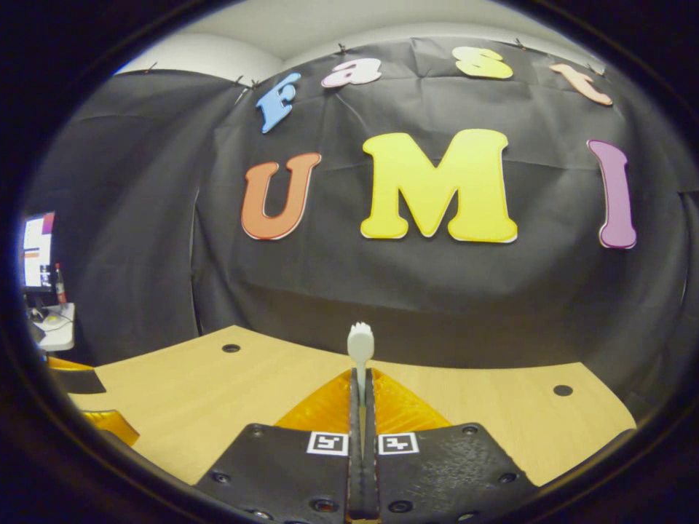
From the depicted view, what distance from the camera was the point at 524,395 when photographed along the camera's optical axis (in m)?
0.316

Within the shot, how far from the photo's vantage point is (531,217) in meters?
0.378

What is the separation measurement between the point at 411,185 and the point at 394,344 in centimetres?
44.4

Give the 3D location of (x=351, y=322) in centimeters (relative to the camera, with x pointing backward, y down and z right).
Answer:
(-57.6, 17.3, 0.3)

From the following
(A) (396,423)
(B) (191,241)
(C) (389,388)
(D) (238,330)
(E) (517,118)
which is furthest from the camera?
(B) (191,241)

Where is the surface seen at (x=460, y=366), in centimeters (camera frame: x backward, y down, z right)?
(-48.0, 29.5, 27.2)

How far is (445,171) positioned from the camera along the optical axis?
1.552 ft

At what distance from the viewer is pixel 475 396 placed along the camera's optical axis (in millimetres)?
362

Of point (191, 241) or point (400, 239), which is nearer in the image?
point (400, 239)

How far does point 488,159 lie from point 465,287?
34.3 centimetres

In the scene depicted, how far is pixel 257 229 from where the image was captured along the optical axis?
723mm

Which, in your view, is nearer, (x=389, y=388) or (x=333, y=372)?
(x=389, y=388)

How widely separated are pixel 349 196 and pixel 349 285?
261 mm

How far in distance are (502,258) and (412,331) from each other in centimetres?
28.1

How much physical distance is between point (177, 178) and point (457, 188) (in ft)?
3.515

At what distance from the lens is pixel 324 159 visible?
638 mm

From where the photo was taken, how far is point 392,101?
535mm

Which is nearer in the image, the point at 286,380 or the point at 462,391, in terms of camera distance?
the point at 462,391

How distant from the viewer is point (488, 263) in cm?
43.4

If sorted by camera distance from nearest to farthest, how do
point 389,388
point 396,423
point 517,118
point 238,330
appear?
point 396,423 → point 389,388 → point 517,118 → point 238,330

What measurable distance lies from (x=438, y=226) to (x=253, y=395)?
0.573m

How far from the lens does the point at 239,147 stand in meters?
0.828

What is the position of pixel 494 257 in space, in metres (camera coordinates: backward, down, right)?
(-0.427, -0.013, 0.304)
